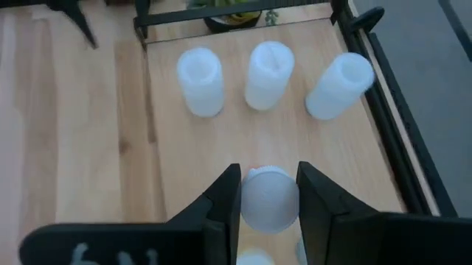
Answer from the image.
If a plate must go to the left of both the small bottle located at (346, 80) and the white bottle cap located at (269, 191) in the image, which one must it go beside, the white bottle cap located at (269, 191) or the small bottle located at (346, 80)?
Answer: the white bottle cap
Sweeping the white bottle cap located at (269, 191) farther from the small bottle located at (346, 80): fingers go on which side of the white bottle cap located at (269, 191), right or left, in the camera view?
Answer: right
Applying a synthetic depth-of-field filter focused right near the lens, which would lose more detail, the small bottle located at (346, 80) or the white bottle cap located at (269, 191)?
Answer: the small bottle
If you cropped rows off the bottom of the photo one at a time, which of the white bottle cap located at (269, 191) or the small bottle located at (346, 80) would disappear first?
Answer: the white bottle cap
